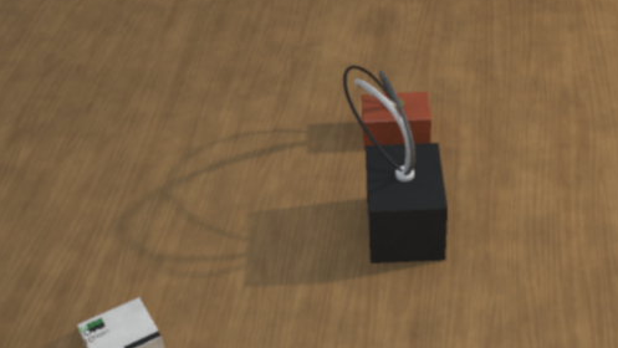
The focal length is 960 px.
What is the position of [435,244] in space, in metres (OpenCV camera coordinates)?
(0.169, 0.093, 1.272)

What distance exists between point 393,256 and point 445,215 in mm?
100

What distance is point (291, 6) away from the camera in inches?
70.12

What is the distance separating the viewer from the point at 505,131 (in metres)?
1.484

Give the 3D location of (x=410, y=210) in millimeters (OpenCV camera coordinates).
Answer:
(131, 47, 1229)

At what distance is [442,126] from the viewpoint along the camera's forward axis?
1503mm

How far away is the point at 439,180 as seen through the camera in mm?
1263

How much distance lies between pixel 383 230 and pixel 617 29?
0.687m

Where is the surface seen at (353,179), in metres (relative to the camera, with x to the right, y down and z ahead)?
(0.067, 0.008, 1.425)

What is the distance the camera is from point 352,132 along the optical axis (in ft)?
4.939

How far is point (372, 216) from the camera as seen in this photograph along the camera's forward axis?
1237 mm

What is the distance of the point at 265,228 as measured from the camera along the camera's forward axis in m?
1.363

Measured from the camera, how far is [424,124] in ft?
4.724

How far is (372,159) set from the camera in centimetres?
130.2
